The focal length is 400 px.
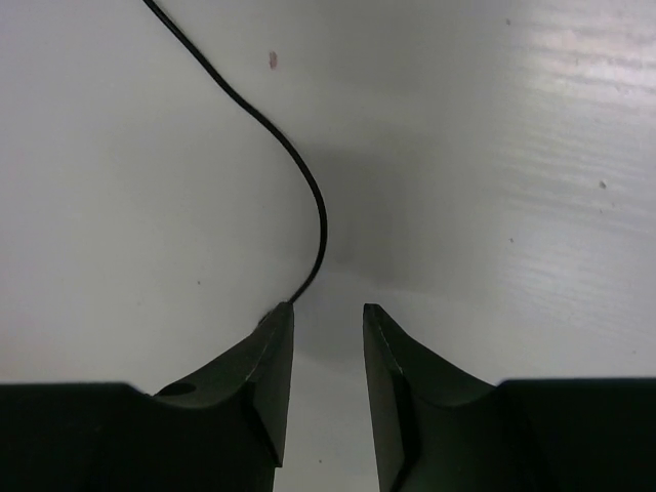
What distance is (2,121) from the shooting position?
0.599ft

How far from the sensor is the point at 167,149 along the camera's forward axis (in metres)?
0.164

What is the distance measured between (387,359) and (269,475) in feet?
0.111

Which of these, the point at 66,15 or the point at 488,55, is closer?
the point at 488,55

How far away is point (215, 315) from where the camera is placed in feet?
0.647

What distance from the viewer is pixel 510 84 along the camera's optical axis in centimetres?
11.9

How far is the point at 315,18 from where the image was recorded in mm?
127

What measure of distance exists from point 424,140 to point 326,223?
0.159 ft

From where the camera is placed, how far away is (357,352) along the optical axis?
18.1cm

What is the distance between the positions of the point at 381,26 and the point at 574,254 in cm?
9.8

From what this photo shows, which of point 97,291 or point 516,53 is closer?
point 516,53

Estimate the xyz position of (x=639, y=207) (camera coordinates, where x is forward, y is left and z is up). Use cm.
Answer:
(12.4, -9.4, 1.3)

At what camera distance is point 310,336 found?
185mm

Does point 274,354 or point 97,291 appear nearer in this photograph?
point 274,354

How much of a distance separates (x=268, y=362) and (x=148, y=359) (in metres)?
0.171

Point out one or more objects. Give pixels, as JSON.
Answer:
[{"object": "thin black cable", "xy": [312, 182]}]

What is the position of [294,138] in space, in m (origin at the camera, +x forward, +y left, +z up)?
(0.146, 0.015, 0.041)

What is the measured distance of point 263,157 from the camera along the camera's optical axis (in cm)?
15.3
